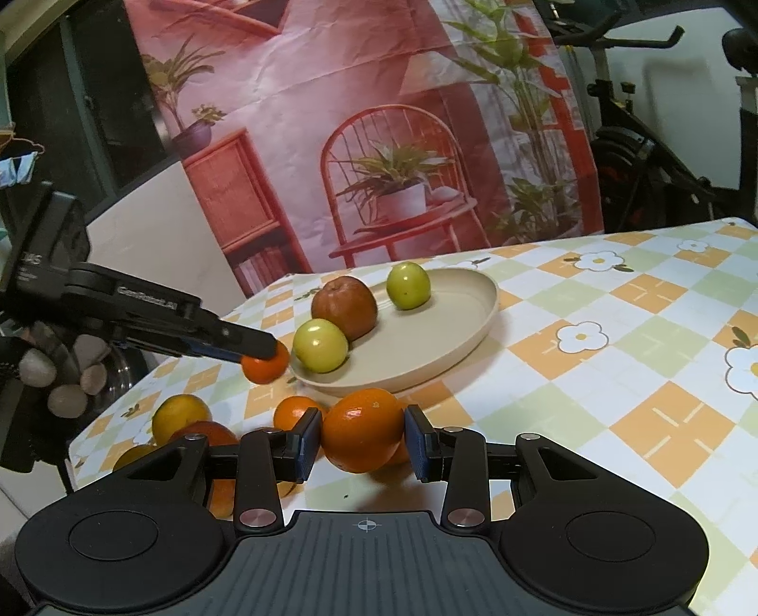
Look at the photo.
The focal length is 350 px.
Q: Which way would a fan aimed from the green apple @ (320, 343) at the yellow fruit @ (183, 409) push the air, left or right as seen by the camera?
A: left
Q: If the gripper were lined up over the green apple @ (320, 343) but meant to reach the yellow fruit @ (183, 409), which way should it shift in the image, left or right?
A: left
